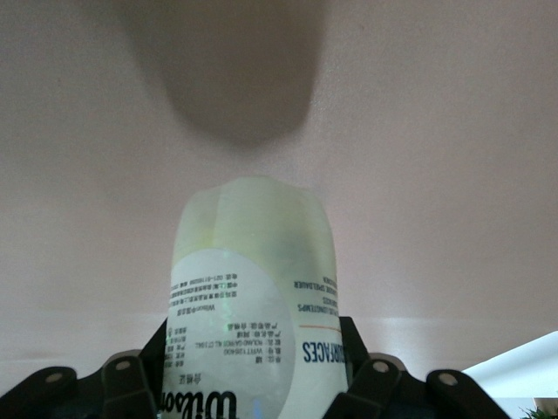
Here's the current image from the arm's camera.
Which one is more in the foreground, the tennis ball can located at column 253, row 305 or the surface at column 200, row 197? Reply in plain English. The tennis ball can located at column 253, row 305, by the look of it.
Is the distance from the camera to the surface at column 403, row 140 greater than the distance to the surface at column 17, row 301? No.
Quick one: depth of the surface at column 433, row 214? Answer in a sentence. Its depth is about 25.3 cm.
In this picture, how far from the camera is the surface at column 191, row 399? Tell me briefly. Approximately 10.6 cm.
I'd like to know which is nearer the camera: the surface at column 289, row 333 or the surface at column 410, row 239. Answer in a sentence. The surface at column 289, row 333 is in front.
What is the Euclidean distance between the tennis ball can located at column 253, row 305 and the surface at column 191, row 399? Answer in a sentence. I'd say 3.4 cm.
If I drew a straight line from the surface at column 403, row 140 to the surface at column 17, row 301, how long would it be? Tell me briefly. ~42.7 cm
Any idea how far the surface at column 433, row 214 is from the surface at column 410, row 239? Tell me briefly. About 3.6 cm.
